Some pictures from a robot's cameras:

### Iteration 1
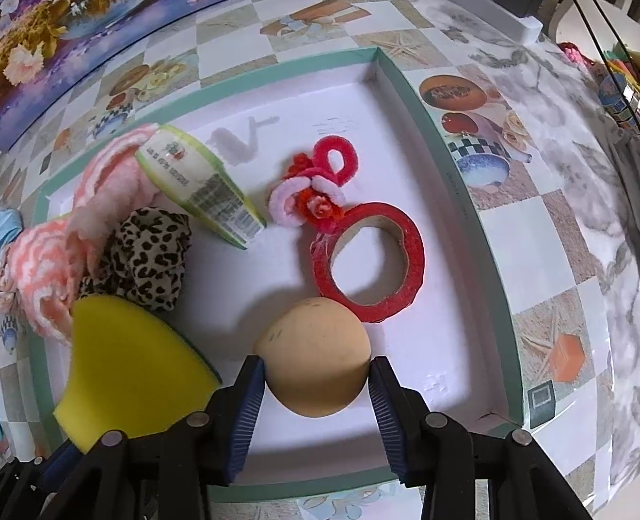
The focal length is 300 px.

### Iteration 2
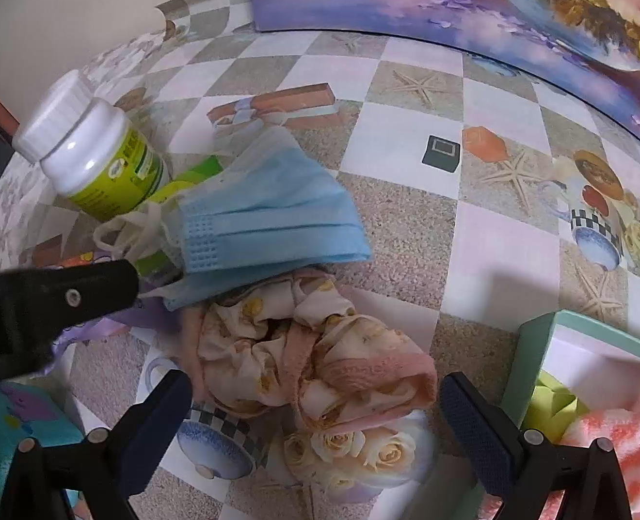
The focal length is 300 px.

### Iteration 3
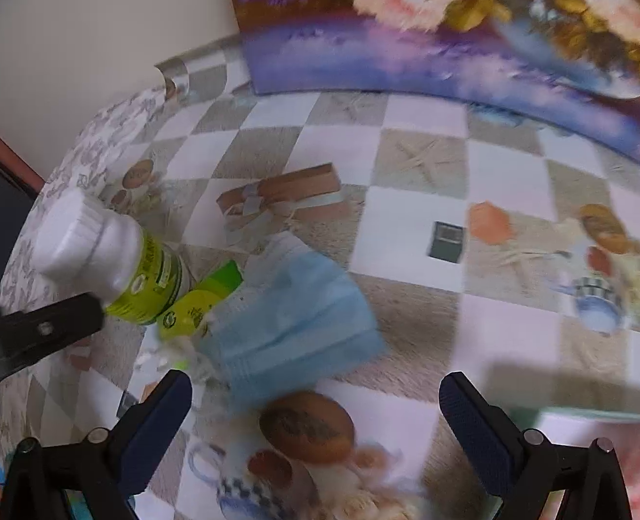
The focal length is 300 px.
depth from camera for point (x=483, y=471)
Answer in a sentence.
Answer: Point (x=483, y=471) is at a depth of 6.2 centimeters.
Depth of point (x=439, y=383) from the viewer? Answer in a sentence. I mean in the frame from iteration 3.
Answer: Point (x=439, y=383) lies at roughly 13.5 centimeters from the camera.
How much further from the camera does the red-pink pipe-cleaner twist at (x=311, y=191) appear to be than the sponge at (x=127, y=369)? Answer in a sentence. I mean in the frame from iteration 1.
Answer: How much farther the red-pink pipe-cleaner twist at (x=311, y=191) is than the sponge at (x=127, y=369) from the camera: 3.3 centimeters.
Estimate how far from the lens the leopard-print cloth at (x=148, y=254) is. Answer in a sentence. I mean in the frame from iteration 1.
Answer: By my estimate, the leopard-print cloth at (x=148, y=254) is 12.1 centimeters from the camera.
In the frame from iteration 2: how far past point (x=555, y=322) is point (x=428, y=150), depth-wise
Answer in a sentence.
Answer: The range offset of point (x=428, y=150) beyond point (x=555, y=322) is 7.3 centimeters.
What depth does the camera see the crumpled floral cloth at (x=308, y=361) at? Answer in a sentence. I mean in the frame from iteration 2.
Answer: The camera sees the crumpled floral cloth at (x=308, y=361) at a depth of 10.2 centimeters.
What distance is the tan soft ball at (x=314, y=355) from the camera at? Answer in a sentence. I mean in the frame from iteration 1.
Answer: The tan soft ball at (x=314, y=355) is at a depth of 11.2 centimeters.
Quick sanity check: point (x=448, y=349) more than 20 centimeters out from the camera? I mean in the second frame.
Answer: No.
